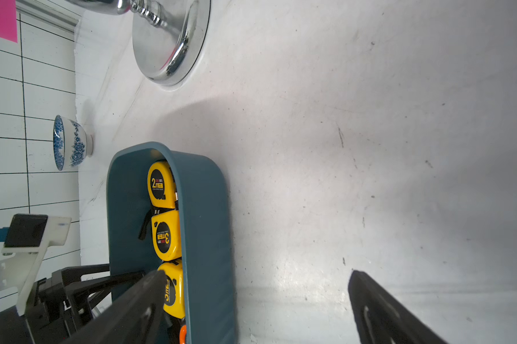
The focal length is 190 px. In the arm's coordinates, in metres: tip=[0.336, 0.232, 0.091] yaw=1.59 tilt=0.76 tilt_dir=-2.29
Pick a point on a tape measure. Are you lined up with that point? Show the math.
Tape measure: pixel (166, 222)
Going straight down, the gripper lands at: (312, 241)
Offset right in the picture ≈ -0.145 m
Offset up in the picture ≈ 0.002 m
Picture right, in the arm's axes = (cos(yaw), sin(yaw)) = (cos(1.59), sin(1.59)) = (-0.019, 1.000)
Picture up, in the arm's axes = (-sin(yaw), cos(yaw)) = (-1.000, -0.019)
Move = offset right * picture right + offset up * picture up = -0.145 * (-0.019, 1.000) + 0.002 * (-1.000, -0.019) = (0.001, -0.145) m
Target = tip + move = (0.336, 0.232) + (0.001, -0.145) = (0.337, 0.087) m
Length of the move = sqrt(0.001^2 + (-0.145)^2) = 0.145 m
Lined up (within 0.02 m)? 0.145 >= 0.02, so no
